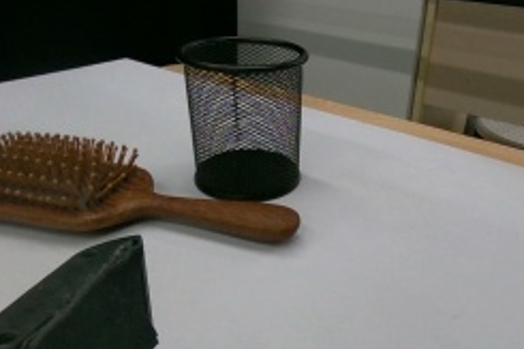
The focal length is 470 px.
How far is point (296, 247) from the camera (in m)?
0.293
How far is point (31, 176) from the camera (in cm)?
29.4
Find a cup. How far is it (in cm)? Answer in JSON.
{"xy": [240, 69], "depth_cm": 28.6}
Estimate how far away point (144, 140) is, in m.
0.426
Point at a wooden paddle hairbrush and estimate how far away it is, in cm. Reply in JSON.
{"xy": [63, 183], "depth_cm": 29.0}
